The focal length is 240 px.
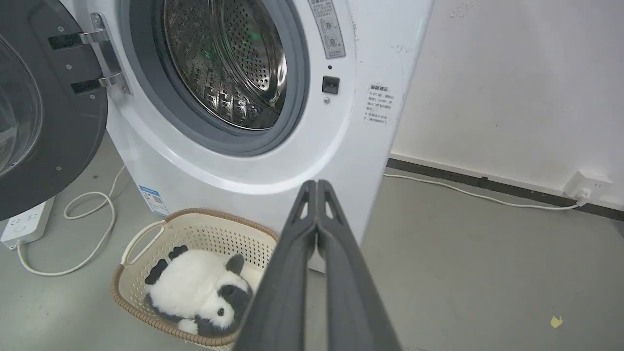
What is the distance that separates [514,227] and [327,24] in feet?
2.838

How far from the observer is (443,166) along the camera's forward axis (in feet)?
2.885

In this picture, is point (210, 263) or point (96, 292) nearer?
point (210, 263)

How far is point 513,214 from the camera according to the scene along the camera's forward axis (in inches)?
31.05

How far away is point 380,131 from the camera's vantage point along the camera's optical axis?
1.033 feet

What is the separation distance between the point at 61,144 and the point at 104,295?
37.8cm

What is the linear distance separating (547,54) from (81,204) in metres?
1.473

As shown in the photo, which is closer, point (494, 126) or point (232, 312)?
point (232, 312)

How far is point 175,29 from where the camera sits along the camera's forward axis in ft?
1.505

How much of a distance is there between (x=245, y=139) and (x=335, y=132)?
0.193 m

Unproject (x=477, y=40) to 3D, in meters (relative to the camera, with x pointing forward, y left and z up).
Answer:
(0.645, -0.464, 0.372)

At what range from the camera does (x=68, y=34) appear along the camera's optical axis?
353mm

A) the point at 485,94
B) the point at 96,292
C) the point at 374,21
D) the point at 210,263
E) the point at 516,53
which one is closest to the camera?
the point at 374,21

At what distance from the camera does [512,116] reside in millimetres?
715

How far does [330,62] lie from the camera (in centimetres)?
30.4

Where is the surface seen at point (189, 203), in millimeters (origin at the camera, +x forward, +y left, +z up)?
(599, 307, -75)

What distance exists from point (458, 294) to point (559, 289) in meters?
0.289

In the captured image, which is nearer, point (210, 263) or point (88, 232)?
point (210, 263)

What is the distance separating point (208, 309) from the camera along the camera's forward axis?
17.73 inches

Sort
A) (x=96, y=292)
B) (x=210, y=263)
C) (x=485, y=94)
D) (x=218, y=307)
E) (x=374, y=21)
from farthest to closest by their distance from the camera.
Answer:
1. (x=485, y=94)
2. (x=96, y=292)
3. (x=210, y=263)
4. (x=218, y=307)
5. (x=374, y=21)

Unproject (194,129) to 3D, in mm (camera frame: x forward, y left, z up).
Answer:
(469, 231, 87)

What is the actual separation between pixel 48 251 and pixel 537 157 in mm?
1511

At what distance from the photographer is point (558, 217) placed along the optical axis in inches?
30.65
